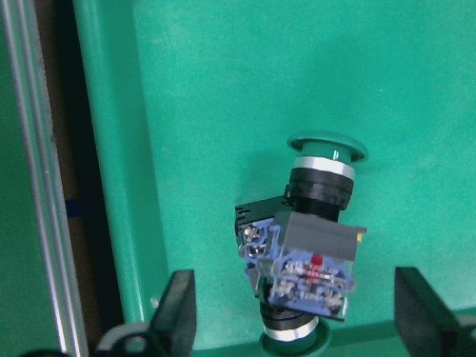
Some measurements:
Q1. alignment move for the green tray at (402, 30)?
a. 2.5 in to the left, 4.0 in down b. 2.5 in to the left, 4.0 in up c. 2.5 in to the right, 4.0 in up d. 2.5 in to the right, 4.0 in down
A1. c

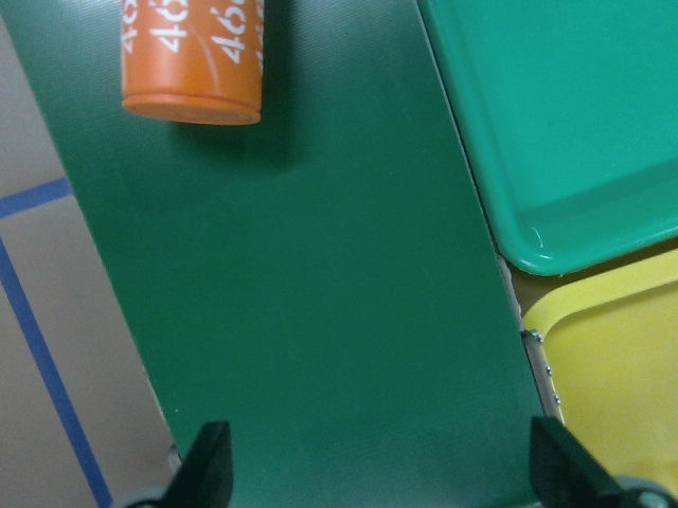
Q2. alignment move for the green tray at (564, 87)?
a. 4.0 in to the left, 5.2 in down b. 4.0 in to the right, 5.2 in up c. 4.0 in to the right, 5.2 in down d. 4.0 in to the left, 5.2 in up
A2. b

